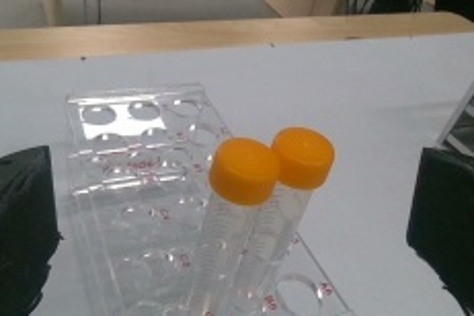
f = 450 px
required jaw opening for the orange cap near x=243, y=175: 0.8 inches
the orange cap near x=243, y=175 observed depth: 5.2 inches
